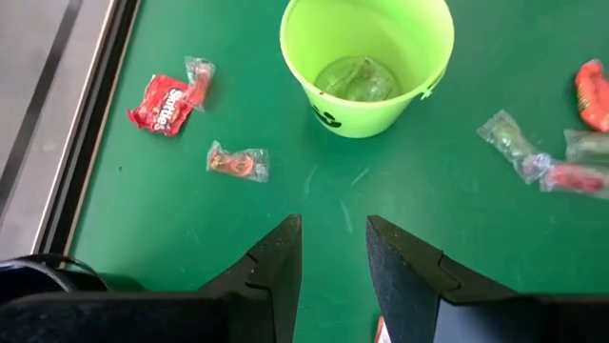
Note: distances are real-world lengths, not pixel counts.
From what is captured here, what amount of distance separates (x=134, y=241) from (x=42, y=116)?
1483 mm

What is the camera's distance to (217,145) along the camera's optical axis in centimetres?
35.1

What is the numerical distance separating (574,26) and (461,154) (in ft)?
0.72

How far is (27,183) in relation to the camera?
4.290ft

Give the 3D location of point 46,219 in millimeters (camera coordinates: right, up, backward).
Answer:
(-301, -52, -352)

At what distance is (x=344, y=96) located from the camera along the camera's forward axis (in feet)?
1.18

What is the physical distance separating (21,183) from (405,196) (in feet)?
5.42

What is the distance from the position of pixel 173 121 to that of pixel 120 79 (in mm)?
110

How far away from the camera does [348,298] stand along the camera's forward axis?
1.041 feet

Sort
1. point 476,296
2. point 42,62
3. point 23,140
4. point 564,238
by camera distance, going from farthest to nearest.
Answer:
point 42,62 → point 23,140 → point 564,238 → point 476,296

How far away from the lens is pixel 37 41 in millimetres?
1505

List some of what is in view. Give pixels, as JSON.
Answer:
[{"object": "clear candy", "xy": [357, 78]}]

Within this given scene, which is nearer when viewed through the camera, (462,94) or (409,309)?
(409,309)

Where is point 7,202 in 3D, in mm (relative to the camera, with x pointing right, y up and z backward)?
(-1272, -119, -1294)

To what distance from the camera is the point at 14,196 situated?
1.30m

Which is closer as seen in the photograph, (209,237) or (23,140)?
(209,237)

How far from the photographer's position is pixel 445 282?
2.43 inches

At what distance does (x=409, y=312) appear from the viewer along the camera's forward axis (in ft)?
0.24
